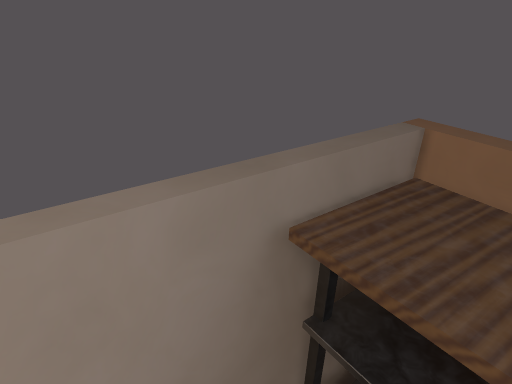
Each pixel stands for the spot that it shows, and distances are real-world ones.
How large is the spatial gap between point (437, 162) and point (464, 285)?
68.3 centimetres

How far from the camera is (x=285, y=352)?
137.5 centimetres

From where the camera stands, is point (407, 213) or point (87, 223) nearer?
point (87, 223)

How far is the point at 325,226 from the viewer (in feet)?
3.319

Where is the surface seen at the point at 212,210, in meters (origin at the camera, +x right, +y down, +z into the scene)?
(-0.109, 0.046, 0.888)

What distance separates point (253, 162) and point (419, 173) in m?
0.790

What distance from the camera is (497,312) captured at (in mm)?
730

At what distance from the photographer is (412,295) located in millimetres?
769

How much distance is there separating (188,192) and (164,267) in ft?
0.649

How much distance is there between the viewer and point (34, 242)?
2.167ft

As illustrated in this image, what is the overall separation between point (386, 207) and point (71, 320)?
3.001 feet

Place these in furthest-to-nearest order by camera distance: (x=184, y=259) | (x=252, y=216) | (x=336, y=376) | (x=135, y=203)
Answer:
(x=336, y=376), (x=252, y=216), (x=184, y=259), (x=135, y=203)

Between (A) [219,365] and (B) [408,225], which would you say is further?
(A) [219,365]

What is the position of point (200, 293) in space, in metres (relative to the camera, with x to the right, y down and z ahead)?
(-0.152, 0.278, 0.973)

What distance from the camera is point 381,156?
125.6 cm

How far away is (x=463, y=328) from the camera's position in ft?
2.264

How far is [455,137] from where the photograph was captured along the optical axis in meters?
1.282

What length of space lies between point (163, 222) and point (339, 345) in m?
0.635

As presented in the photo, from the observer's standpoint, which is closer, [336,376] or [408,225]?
[408,225]

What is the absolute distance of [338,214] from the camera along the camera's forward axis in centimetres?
107.5

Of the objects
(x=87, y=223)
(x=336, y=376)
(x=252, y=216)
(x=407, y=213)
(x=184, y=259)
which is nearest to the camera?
(x=87, y=223)

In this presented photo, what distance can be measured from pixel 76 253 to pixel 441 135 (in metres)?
1.259

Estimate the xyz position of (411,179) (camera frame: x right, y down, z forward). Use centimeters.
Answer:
(57.9, -4.7, 132.2)
